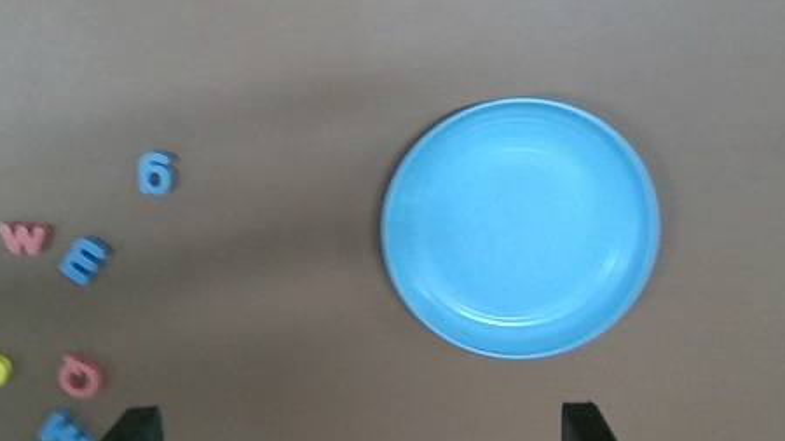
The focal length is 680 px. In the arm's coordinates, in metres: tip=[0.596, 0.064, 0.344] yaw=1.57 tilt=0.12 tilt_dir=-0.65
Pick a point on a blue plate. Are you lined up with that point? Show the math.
Blue plate: pixel (522, 222)
Going straight down, the gripper lands at: (421, 156)
Error right in the image ≈ 0.074 m
Error up in the image ≈ -0.054 m
Image right, in the arm's axes = (cos(yaw), sin(yaw)) = (cos(1.57), sin(1.57)) = (0.001, 1.000)
Image up, in the arm's axes = (-sin(yaw), cos(yaw)) = (-1.000, 0.001)
Move = error right × image right + error up × image up = 0.074 × (0.001, 1.000) + (-0.054) × (-1.000, 0.001) = (0.054, 0.074) m
Goal = tip + move = (0.596, 0.064) + (0.054, 0.074) = (0.650, 0.138) m
Length of the move = √(0.054² + 0.074²) = 0.092 m
Lined up (within 0.02 m)? 0.092 ≥ 0.02, so no
